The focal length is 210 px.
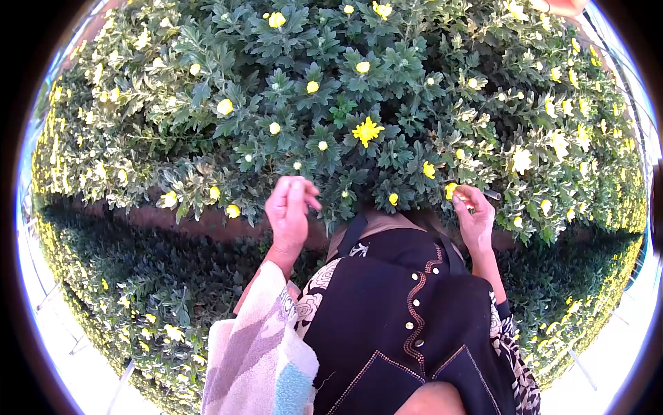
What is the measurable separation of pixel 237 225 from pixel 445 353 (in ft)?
4.25

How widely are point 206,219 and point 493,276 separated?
1.59 m

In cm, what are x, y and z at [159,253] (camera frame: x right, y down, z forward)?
(-93.7, 20.3, 76.9)

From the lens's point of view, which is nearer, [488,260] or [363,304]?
[363,304]

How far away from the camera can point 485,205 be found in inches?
13.16

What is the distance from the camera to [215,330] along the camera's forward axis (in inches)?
9.42

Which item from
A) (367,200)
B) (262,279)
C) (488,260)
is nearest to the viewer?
(262,279)

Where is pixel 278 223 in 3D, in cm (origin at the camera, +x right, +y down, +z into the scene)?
(-10.1, 1.6, 32.2)

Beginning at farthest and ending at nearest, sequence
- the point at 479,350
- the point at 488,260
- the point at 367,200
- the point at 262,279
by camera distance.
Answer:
the point at 367,200 > the point at 488,260 > the point at 262,279 > the point at 479,350

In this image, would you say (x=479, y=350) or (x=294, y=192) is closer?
(x=479, y=350)

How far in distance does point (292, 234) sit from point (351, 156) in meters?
0.26

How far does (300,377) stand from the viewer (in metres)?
0.12

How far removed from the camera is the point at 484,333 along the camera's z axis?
19.1 cm

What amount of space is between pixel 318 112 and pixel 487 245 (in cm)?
43.5

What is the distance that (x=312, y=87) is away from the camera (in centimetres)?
33.2

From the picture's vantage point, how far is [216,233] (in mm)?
1258

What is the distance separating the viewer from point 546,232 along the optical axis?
430mm

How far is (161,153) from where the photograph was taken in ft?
1.88

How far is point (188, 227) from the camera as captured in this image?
124.3cm

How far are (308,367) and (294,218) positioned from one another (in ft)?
0.75

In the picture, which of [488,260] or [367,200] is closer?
[488,260]

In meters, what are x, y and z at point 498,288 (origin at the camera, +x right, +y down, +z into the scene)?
(0.312, 0.152, 0.326)

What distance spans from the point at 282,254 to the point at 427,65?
27.46 inches
